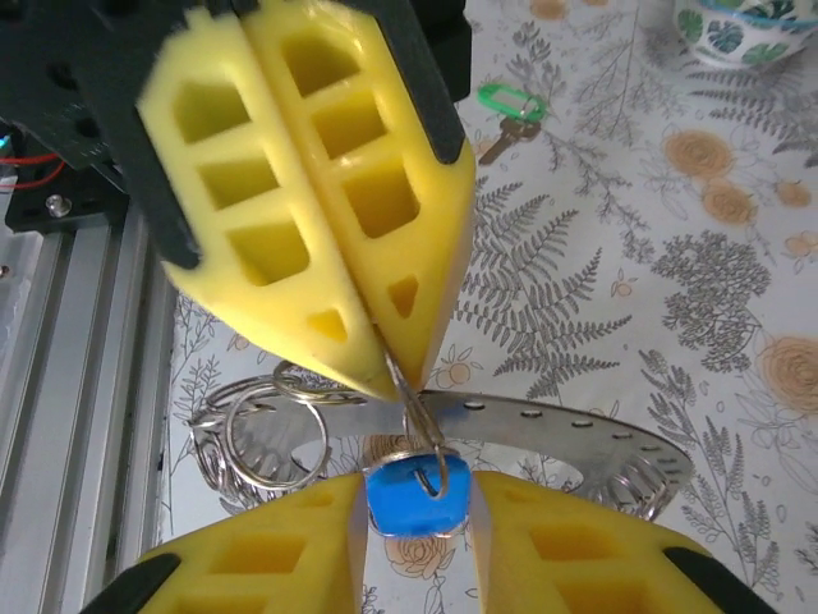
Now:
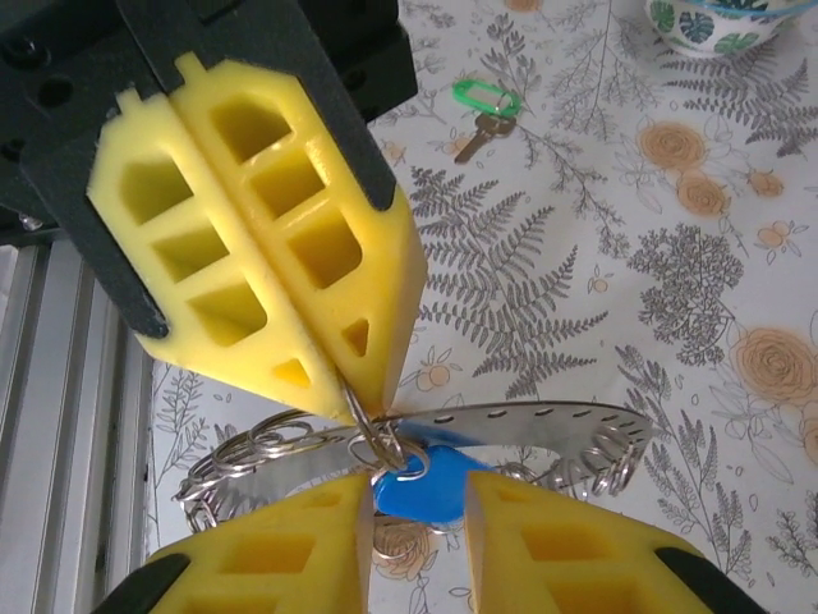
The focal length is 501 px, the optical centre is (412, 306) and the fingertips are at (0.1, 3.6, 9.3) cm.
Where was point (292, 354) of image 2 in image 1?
[331, 304]
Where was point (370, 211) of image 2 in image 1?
[433, 162]
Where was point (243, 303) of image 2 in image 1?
[283, 248]
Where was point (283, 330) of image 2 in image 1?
[325, 276]
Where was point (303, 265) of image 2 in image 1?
[354, 211]
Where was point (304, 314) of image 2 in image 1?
[350, 262]
